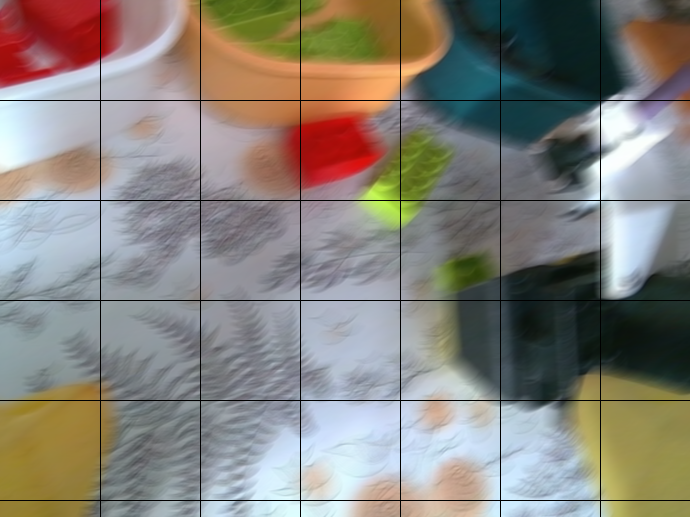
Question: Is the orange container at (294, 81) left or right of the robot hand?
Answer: left

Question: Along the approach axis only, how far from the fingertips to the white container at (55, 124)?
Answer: approximately 134 mm

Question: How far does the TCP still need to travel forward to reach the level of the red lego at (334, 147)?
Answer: approximately 199 mm

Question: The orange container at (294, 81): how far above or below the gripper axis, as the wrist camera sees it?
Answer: up: 36 mm

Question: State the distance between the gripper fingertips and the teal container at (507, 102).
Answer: approximately 283 mm

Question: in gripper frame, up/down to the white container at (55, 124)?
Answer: up: 26 mm

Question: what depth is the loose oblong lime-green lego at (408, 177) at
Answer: approximately 286 mm

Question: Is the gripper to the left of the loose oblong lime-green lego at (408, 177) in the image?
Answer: yes

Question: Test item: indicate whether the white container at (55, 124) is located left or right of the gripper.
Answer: left

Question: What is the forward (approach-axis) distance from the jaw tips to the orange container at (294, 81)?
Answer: approximately 185 mm

